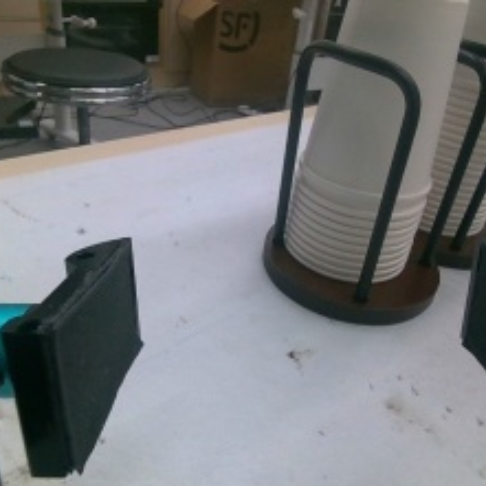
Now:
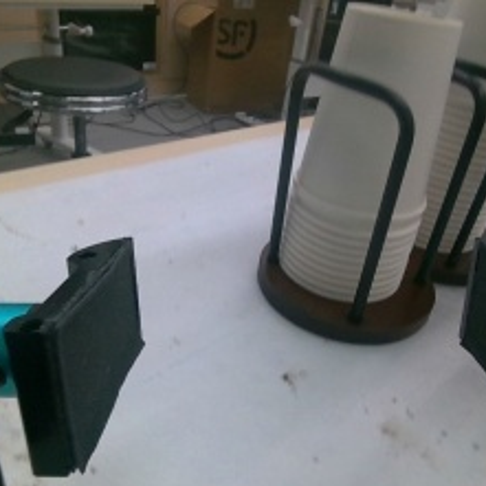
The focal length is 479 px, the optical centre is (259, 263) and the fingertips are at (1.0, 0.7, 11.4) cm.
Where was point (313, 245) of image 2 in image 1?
[318, 225]
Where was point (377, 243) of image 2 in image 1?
[381, 223]
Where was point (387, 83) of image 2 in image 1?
[393, 59]
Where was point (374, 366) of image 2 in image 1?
[379, 344]
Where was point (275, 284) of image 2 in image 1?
[281, 265]
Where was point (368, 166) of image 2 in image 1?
[373, 145]
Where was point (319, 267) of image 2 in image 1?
[325, 247]
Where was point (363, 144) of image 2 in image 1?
[369, 123]
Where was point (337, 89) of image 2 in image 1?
[343, 67]
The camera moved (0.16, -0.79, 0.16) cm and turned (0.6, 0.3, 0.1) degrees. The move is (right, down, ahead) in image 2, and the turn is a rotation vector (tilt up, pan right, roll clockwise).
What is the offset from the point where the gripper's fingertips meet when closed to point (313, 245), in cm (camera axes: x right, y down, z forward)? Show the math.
In image 1: (318, 225)
Lens distortion: small
Without the rotation = (318, 225) rotated by (-0.6, -0.3, -0.1) degrees = (315, 230)
Shift in y = 230 − 245 = -15 px
Pixels from centre = 230 − 263 = -33 px
Depth = (focal length × move down − pixels from centre × move ahead) ÷ shift = (479 × (-0.79) − (-33) × 0.16) ÷ (-15) = (-378.41 − (-5.28)) ÷ (-15) = -373.13 ÷ (-15) = 24.9 cm
Right of the camera = (x − centre x) × depth ÷ focal length = (313 − 259) × 24.9 ÷ 479 = 2.8 cm
Down from the camera = (y − centre y) × depth ÷ focal length = (245 − 263) × 24.9 ÷ 479 = -0.9 cm
Offset = (right, down, depth) − fingertips = (2.8, -0.9, 24.9) − (1.0, 0.7, 11.4) = (1.8, -1.6, 13.5) cm
Between the fingers? no
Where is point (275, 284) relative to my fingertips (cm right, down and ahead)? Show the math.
In image 1: (281, 265)
Lens distortion: small
Without the rotation = (281, 265) rotated by (-0.6, -0.3, -0.1) degrees = (278, 270)
Shift in y = 270 − 284 = -14 px
Pixels from centre = 270 − 263 = 7 px
Depth = (focal length × move down − pixels from centre × move ahead) ÷ shift = (479 × (-0.79) − 7 × 0.16) ÷ (-14) = (-378.41 − 1.12) ÷ (-14) = -379.53 ÷ (-14) = 27.1 cm
Right of the camera = (x − centre x) × depth ÷ focal length = (275 − 259) × 27.1 ÷ 479 = 0.9 cm
Down from the camera = (y − centre y) × depth ÷ focal length = (284 − 263) × 27.1 ÷ 479 = 1.2 cm
Offset = (right, down, depth) − fingertips = (0.9, 1.2, 27.1) − (1.0, 0.7, 11.4) = (-0.1, 0.5, 15.7) cm
Between the fingers? no
